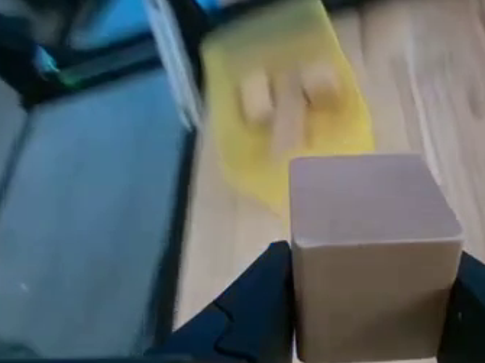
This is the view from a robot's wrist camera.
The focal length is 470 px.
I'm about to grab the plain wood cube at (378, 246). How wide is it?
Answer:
0.029 m
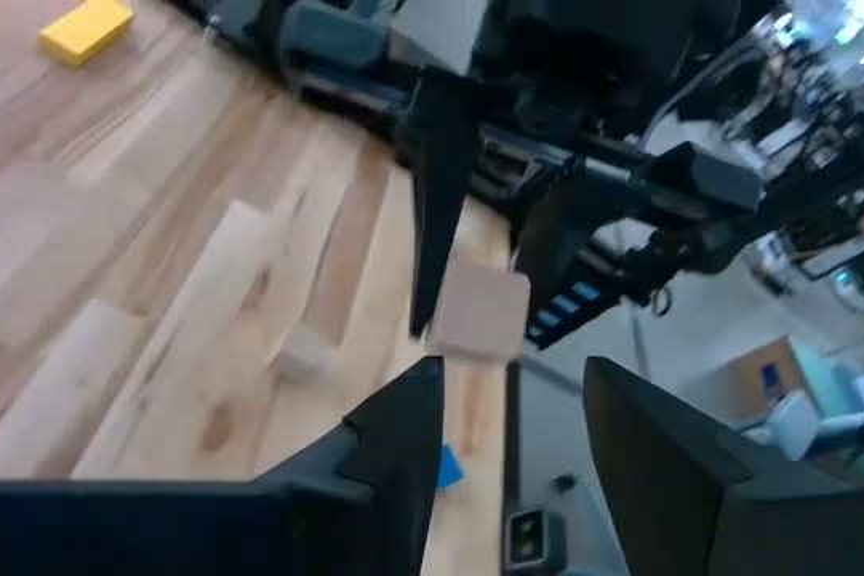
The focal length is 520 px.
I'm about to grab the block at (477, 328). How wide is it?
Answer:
0.030 m
